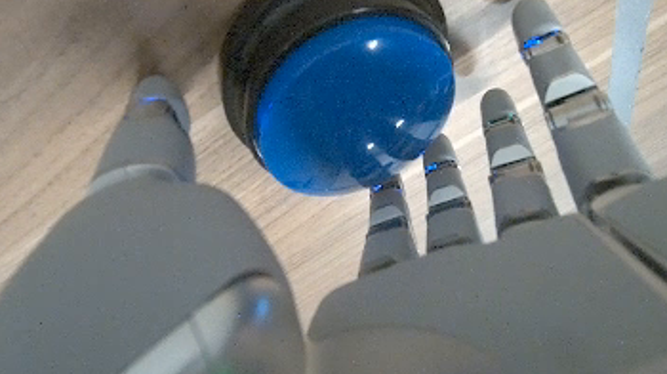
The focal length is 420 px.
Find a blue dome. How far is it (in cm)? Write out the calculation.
Location: (361, 88)
Opposite edges: (268, 166), (438, 44)
Apparent span = sqrt((438 - 268)^2 + (166 - 44)^2) = 209 px
Physical span: about 6.8 cm
Depth = focal length * physical span / apparent span = 420 * 6.8 / 209 = 13.7 cm
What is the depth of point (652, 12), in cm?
21.3
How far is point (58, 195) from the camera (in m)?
0.167
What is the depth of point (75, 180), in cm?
16.5
